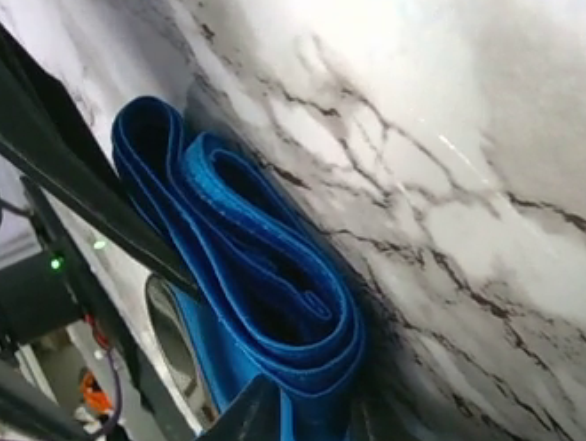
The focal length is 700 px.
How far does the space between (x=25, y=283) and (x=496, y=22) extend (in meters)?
0.52

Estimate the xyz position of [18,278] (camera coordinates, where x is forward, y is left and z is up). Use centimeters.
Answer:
(54.0, 20.7, -4.5)

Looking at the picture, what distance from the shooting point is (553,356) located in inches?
3.43

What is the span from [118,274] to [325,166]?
30.6 cm

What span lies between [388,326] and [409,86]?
50mm

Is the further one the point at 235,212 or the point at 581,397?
the point at 235,212

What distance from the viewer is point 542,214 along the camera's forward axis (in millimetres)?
79

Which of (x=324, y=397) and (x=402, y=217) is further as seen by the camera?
(x=324, y=397)

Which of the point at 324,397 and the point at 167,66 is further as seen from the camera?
the point at 167,66

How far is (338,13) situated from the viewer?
0.10 m

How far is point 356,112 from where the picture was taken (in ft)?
0.35

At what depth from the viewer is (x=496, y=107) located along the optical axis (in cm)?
7.9

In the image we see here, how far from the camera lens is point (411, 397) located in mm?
130

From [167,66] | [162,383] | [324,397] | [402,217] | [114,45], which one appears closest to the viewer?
[402,217]

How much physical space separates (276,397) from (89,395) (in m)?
2.33

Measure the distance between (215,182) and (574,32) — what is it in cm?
8.8

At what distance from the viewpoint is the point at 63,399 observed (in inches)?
93.83

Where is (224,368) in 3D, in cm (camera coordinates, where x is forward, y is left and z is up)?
(19.2, 1.9, -4.1)

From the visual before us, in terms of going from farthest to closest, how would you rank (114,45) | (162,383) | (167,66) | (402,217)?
(162,383) > (114,45) > (167,66) > (402,217)

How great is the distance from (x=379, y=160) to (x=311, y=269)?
0.109 ft

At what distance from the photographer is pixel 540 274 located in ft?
0.27

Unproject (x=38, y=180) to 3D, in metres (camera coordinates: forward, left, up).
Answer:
(0.139, 0.049, 0.007)

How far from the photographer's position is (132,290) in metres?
0.38
